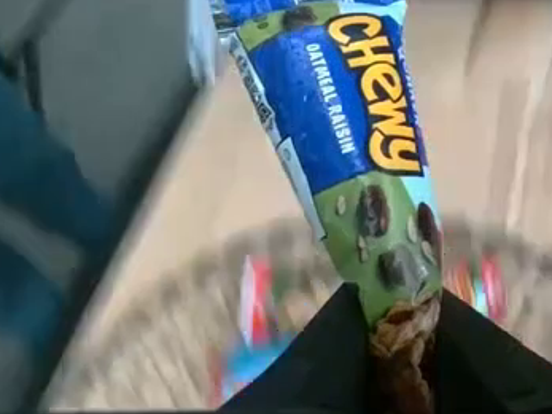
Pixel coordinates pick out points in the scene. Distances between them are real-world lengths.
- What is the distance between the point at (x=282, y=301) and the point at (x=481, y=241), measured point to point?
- 0.115m
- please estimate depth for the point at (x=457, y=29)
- 0.364m
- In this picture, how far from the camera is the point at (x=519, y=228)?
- 0.273m
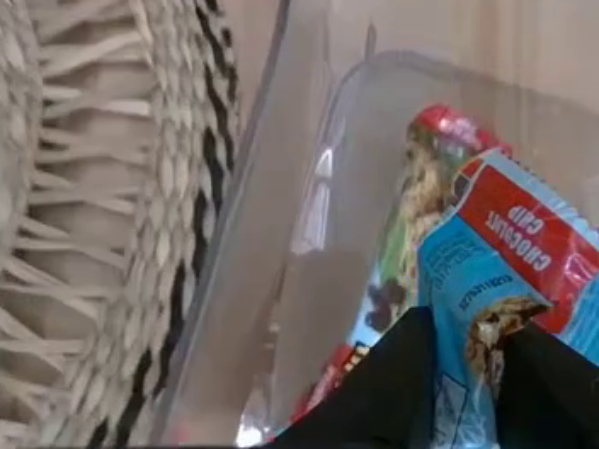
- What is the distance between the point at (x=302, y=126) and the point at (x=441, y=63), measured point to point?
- 0.060m
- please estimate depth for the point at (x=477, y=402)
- 0.088m
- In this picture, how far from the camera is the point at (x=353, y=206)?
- 0.202m
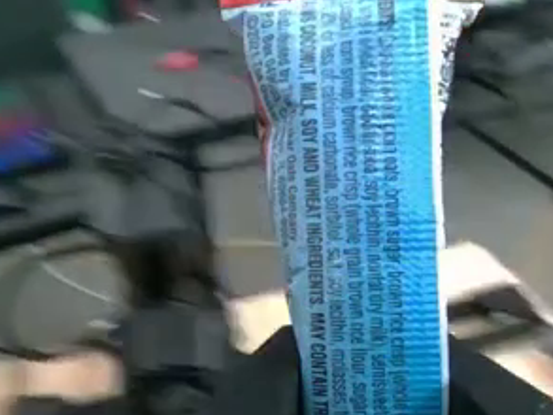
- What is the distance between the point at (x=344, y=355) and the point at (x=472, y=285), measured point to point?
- 0.676m
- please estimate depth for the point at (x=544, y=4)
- 2.267m
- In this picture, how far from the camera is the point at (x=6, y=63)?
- 2.771m
